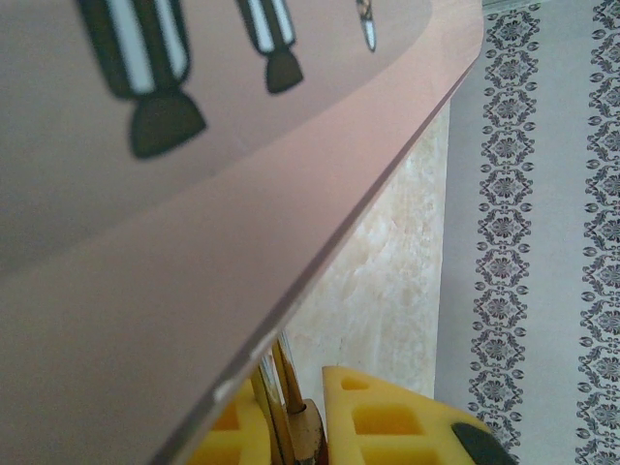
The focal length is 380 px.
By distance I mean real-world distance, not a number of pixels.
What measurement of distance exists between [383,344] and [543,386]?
1.136ft

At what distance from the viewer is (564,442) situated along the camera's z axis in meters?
0.50

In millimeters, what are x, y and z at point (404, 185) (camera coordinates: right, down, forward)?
(96, -48, 361)

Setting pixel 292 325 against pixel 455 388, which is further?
pixel 455 388

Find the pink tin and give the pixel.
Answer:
(194, 242)

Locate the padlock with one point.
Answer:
(302, 431)

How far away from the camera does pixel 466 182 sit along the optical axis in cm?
59.0

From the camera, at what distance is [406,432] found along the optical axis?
0.216 ft

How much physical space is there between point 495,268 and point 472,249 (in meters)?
0.04

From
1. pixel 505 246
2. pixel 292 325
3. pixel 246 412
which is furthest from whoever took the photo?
pixel 505 246

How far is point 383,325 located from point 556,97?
17.97 inches

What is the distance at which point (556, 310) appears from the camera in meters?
0.52

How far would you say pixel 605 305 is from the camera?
1.617ft

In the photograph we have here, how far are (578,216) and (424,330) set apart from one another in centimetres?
27.6

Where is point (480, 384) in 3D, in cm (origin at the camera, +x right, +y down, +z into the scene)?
(26.2, 21.9, 55.8)

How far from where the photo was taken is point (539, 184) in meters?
0.54

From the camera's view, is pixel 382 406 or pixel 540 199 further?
pixel 540 199

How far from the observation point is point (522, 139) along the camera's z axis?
557 millimetres

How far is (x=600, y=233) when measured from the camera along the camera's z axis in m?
0.50
